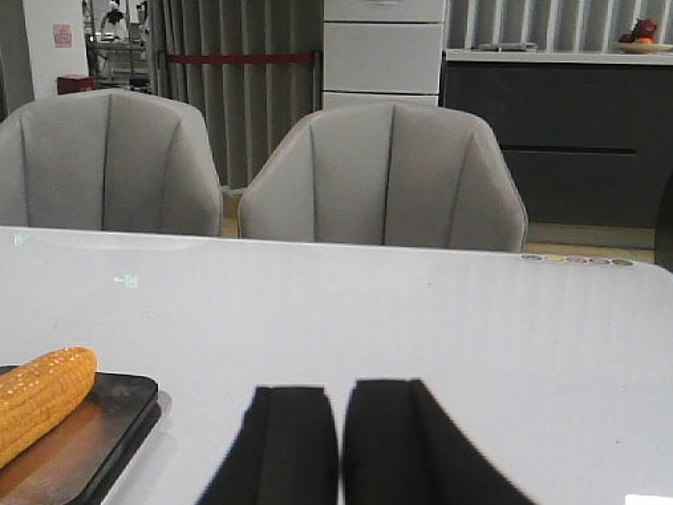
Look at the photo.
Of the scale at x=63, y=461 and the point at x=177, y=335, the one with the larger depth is the point at x=177, y=335.
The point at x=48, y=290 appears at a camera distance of 72.6 centimetres.
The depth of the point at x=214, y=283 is 75.2 centimetres.
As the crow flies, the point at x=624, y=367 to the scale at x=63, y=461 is 46.1 centimetres.
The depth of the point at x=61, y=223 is 120.5 centimetres.
